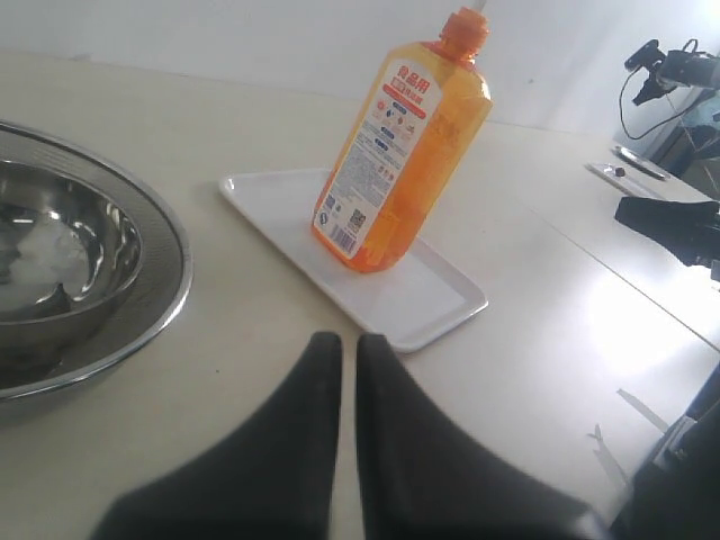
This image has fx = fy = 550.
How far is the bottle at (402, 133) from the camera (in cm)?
42.0
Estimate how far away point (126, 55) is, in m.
0.679
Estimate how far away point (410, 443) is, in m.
0.072
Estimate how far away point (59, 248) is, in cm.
30.0
